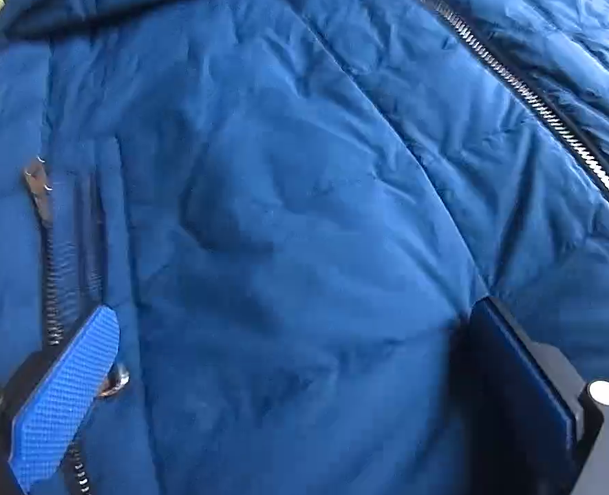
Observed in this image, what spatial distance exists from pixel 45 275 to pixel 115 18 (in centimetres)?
17.2

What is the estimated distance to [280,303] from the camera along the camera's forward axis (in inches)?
4.40

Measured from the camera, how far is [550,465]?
68 mm

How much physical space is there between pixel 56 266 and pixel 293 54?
127 millimetres

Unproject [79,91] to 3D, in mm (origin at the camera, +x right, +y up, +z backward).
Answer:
(-110, 73, -179)

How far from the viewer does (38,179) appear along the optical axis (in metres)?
0.149

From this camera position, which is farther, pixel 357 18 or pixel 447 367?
pixel 357 18

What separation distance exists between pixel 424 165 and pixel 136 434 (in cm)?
11.7

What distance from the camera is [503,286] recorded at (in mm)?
113

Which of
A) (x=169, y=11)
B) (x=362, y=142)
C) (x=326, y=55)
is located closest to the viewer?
(x=362, y=142)

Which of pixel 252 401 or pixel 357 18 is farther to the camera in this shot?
pixel 357 18

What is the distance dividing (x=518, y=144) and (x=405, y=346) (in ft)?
0.275

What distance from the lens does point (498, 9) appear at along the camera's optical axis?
176 mm

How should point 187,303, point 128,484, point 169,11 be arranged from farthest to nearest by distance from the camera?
point 169,11 > point 187,303 > point 128,484

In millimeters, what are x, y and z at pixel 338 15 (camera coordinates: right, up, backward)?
(17, 110, -183)

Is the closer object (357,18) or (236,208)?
(236,208)

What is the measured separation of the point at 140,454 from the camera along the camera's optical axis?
97 millimetres

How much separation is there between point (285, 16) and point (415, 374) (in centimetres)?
17.1

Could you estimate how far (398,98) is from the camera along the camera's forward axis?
150 millimetres

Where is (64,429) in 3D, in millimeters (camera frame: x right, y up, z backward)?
(-52, -42, -78)

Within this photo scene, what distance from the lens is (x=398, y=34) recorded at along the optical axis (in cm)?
17.2

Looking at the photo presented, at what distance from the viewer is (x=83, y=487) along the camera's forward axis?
0.091 metres
